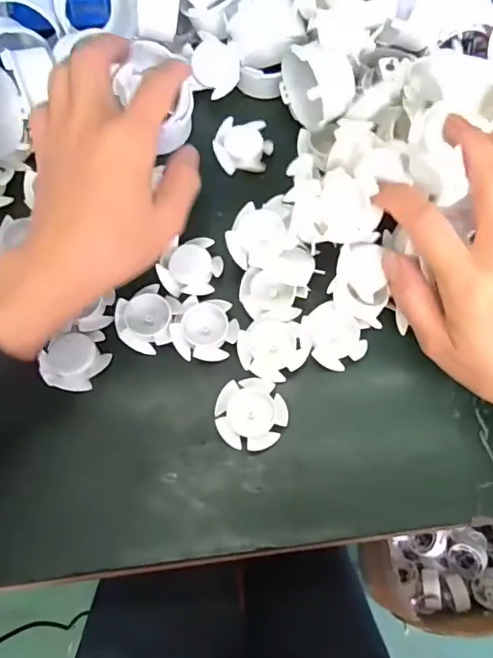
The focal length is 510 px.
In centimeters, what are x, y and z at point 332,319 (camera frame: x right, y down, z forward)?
(5.2, -0.6, 30.8)

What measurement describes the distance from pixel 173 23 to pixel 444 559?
31.76 inches

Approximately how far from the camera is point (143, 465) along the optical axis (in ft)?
0.978

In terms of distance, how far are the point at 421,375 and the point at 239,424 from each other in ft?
0.378

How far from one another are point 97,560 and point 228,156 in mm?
264

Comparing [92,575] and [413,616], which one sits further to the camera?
[413,616]

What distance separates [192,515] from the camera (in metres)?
0.285

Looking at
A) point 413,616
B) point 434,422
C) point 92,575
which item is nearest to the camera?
point 92,575

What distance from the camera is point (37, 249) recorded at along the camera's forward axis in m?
0.234

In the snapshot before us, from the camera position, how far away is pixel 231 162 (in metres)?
0.352

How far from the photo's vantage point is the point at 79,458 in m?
0.303

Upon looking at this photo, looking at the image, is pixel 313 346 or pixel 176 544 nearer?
pixel 176 544

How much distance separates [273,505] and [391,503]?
67 mm

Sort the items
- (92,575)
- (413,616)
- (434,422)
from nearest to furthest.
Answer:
(92,575) < (434,422) < (413,616)

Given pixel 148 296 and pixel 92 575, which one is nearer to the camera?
pixel 92 575

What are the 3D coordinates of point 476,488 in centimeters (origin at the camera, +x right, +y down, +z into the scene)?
(13.2, 9.1, 29.0)

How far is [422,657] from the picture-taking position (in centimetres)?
90.9

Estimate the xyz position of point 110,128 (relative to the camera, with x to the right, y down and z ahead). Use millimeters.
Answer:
(-66, -97, 246)

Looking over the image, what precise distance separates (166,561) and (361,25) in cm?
34.0

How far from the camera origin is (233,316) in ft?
1.048

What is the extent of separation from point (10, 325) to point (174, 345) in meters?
0.102

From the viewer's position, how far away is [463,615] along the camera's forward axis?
0.766 metres

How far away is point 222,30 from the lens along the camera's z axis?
1.135ft
